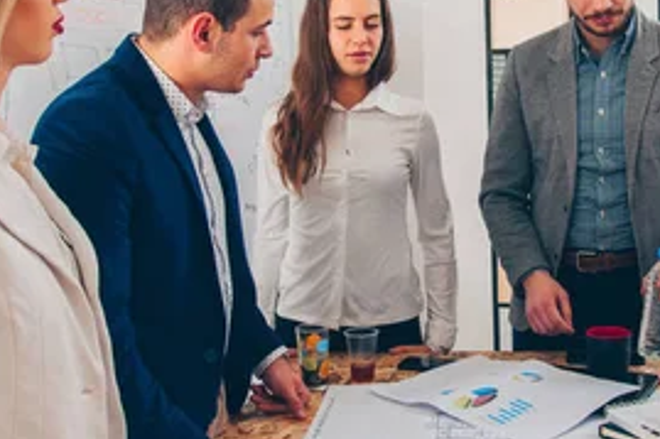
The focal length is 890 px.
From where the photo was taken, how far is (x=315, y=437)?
1467 millimetres

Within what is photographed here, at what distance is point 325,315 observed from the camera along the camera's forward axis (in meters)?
2.65

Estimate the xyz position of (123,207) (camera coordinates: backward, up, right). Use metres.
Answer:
(-1.41, 0.02, -0.31)

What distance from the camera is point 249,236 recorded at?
320 centimetres

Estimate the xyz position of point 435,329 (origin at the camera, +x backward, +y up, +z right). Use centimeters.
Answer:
(-262, -32, 31)

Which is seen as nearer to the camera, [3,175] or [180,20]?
[3,175]

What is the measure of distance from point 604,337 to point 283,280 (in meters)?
1.25

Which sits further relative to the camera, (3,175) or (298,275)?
(298,275)

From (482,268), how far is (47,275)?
308cm

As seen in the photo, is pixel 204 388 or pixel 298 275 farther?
pixel 298 275

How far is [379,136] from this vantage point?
2600 mm

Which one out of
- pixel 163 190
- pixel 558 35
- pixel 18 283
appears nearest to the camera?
pixel 18 283

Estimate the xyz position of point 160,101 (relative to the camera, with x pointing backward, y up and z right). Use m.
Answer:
(-1.54, 0.20, -0.28)

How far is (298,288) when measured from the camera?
2668mm

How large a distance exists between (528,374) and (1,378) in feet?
3.23

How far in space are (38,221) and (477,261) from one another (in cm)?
305

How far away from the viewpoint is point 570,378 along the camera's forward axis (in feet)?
5.32

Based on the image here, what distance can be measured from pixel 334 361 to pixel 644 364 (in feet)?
2.05

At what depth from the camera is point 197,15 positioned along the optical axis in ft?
5.29

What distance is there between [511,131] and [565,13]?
1155 millimetres

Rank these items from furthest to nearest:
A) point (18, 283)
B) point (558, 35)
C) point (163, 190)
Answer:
1. point (558, 35)
2. point (163, 190)
3. point (18, 283)

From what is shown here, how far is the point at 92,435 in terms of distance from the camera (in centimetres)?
109

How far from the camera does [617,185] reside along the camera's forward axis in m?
2.26
